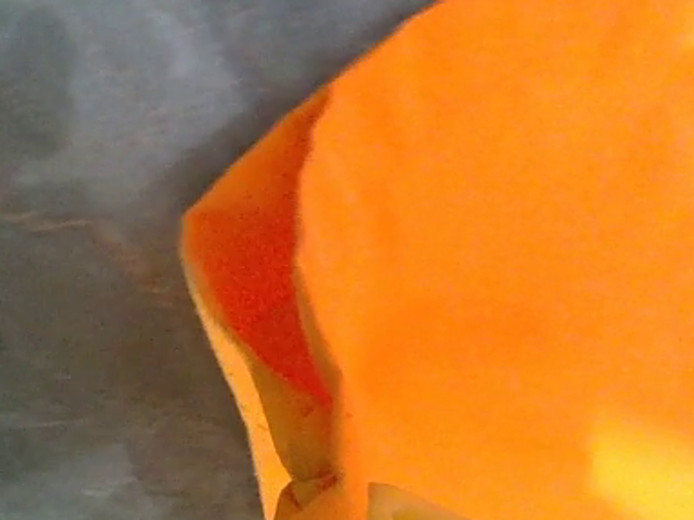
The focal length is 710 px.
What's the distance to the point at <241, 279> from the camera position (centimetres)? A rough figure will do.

About 11 cm

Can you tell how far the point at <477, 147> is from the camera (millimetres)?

About 131 mm

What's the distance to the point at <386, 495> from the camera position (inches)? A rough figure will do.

About 4 in

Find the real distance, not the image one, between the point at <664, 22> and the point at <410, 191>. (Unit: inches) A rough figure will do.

About 3 in

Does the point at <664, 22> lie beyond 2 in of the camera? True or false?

True

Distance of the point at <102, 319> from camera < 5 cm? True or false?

False

